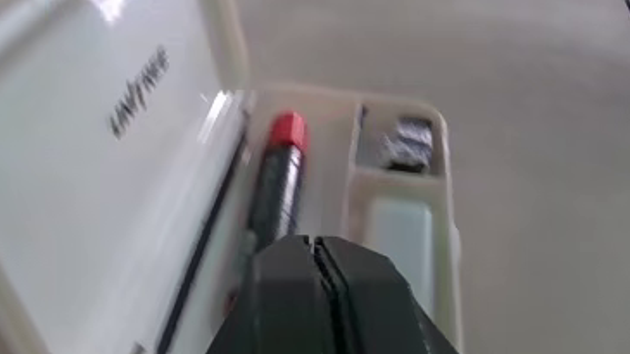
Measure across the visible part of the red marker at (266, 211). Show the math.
Actual size ≈ 1.7 cm
Endpoints: (249, 207), (296, 219)
Size in the image = √((296 - 249)² + (219 - 207)²) = 49 px
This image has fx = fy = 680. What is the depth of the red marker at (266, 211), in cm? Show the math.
Distance = focal length · actual size / size in the image = 680 · 1.7 / 49 = 23.6 cm
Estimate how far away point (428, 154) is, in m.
0.29
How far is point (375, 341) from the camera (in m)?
0.07
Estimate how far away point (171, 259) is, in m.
0.21
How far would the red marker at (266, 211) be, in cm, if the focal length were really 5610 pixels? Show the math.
Distance = focal length · actual size / size in the image = 5610 · 1.7 / 49 = 194.6 cm
